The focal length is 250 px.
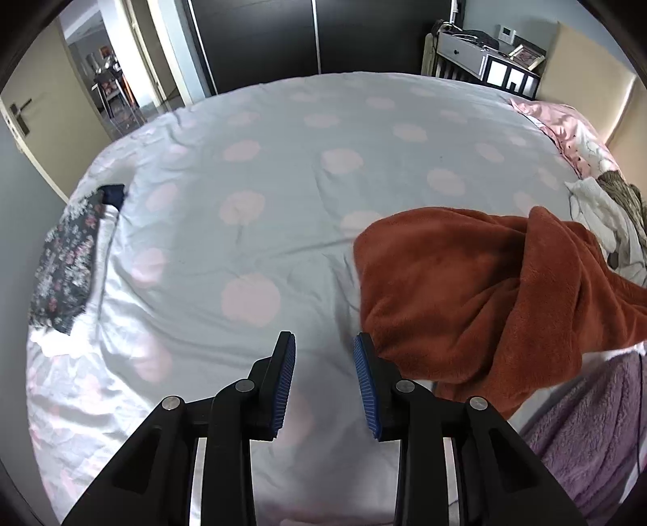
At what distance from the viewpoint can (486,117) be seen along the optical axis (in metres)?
0.474

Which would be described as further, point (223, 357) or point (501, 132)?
point (501, 132)

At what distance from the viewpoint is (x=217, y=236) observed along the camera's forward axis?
35.2 centimetres

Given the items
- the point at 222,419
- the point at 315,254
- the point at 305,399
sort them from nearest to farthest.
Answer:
the point at 222,419, the point at 305,399, the point at 315,254

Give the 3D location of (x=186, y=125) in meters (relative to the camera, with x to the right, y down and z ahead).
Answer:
(-0.412, -0.418, 0.545)

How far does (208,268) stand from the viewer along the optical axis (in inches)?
12.89

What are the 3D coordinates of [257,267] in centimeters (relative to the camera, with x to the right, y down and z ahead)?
(-9.2, -0.1, 31.8)

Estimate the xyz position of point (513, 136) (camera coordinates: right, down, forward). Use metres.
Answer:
(0.493, -0.346, 0.437)

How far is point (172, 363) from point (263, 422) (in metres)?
0.286

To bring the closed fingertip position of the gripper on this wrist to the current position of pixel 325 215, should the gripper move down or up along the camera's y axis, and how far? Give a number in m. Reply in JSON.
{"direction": "up", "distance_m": 0.108}

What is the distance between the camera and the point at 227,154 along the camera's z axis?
448 millimetres

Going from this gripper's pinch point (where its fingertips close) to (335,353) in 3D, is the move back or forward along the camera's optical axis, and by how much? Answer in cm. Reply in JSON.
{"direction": "forward", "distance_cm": 12.7}

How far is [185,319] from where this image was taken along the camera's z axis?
29.5cm

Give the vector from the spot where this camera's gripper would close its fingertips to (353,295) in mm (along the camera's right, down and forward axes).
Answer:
(32, -3, 153)

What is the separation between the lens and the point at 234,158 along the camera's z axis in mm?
439

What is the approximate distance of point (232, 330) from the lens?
283 mm

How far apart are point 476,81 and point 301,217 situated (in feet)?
4.835

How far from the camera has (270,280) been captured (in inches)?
12.12

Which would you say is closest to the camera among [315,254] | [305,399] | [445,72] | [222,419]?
[222,419]

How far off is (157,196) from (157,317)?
28.2 cm

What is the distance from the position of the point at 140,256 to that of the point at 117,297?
0.089 meters

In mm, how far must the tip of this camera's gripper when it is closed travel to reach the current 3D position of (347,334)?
141

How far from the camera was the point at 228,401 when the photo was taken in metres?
0.069

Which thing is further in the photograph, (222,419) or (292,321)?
(292,321)

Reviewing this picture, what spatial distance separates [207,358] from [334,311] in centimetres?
17.2

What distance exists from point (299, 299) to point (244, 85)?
194.7 cm
